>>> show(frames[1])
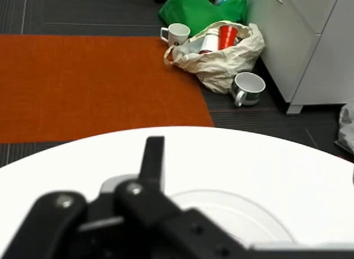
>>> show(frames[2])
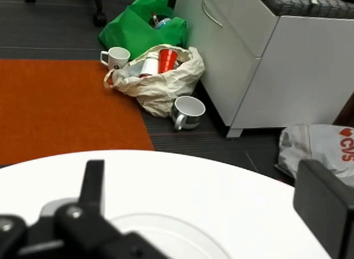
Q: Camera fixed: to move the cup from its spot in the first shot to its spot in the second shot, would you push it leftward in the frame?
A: yes
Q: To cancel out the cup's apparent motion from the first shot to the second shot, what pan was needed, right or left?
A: left
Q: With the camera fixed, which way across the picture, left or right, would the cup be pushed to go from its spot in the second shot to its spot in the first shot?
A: right
